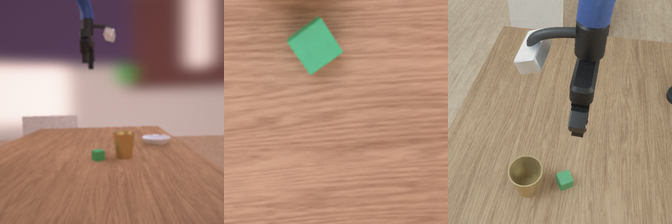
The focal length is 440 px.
<question>Is the cube @ (314, 45) more distant from the camera than 200 millimeters?</question>
<answer>Yep.</answer>
<question>Please tell me the depth of pixel (255, 81) as seen from the camera.</question>
<answer>412 millimeters.</answer>
<question>What's the as-the-crow-flies distance from pixel (290, 151) to the cube @ (314, 45)?</question>
<answer>115 millimeters.</answer>
<question>Camera-to-pixel (347, 15) range?</question>
<answer>407 millimeters.</answer>
<question>Estimate the true distance between pixel (229, 180) and pixel (255, 81).</question>
<answer>106 millimeters.</answer>
<question>Estimate how far from the lens pixel (229, 180) is.</question>
<answer>435 millimeters.</answer>
